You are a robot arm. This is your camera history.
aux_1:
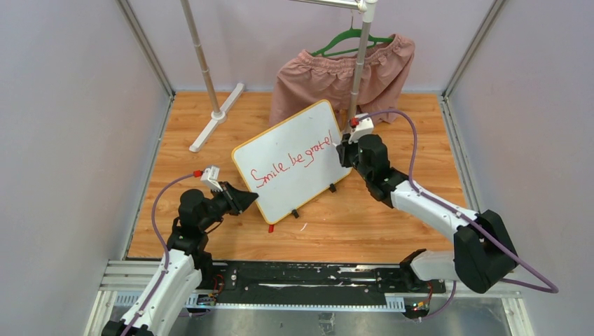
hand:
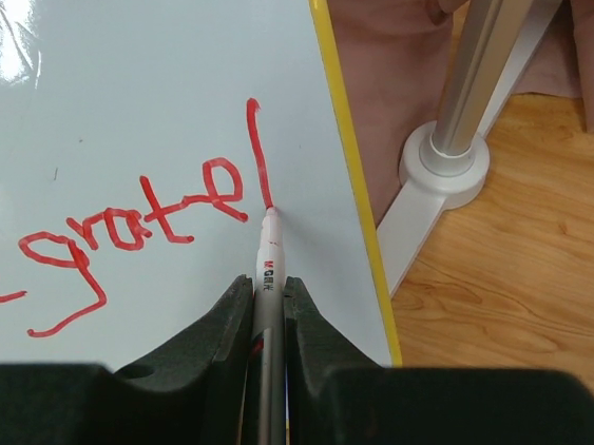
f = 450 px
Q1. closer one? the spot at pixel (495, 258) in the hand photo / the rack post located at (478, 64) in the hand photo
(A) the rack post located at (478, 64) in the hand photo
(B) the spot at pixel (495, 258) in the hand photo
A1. (A)

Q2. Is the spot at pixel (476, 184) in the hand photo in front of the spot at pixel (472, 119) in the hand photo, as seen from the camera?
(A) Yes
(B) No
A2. (B)

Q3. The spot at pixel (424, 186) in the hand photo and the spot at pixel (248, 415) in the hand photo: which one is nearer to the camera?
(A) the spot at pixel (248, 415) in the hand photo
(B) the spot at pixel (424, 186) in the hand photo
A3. (A)

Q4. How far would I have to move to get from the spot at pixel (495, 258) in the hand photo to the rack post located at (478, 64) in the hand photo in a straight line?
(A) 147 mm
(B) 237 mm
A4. (A)

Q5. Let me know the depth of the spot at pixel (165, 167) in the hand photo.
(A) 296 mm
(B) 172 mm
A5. (B)

